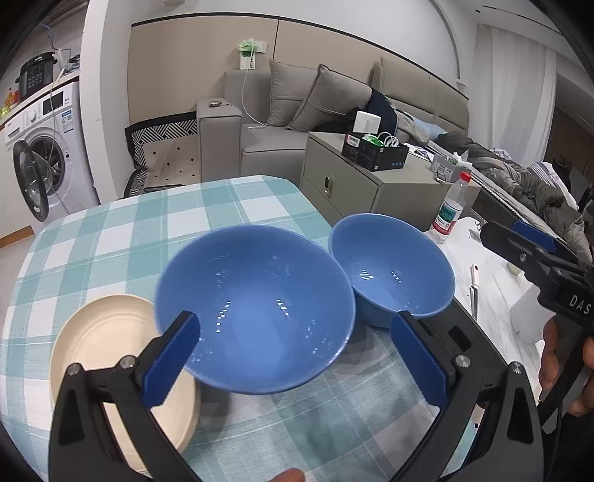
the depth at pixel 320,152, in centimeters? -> 75 cm
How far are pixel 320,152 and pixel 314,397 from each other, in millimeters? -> 740 mm
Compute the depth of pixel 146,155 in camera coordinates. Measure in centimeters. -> 133 cm
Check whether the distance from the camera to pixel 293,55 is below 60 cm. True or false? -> False
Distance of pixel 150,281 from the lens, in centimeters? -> 28 cm
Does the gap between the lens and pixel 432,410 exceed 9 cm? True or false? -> True
